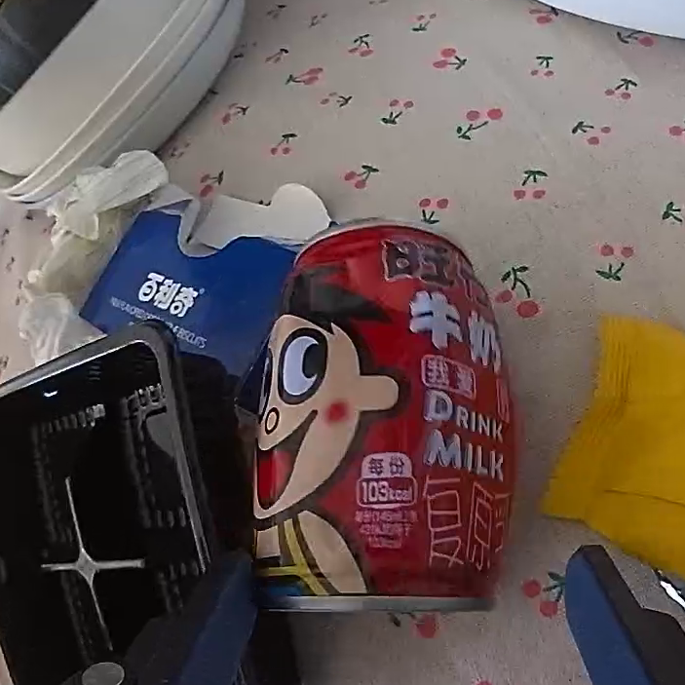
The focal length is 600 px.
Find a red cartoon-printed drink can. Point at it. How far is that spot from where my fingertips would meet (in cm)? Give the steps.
Where the fingertips would meet: at (418, 569), depth ≈ 12.9 cm
Red cartoon-printed drink can: at (385, 473), depth ≈ 11.1 cm
Ahead = object depth − fingertip depth = 11.1 − 12.9 = -1.8 cm
Right of the fingertips ≈ -0.6 cm
Down from the fingertips ≈ -2.4 cm
Straight-line distance = √(ahead² + right² + down²) = √((-1.8)² + (-0.6)² + (-2.4)²) = 3.1 cm
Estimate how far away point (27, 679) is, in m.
0.15
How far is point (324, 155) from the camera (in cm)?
20.9
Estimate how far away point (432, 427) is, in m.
0.12
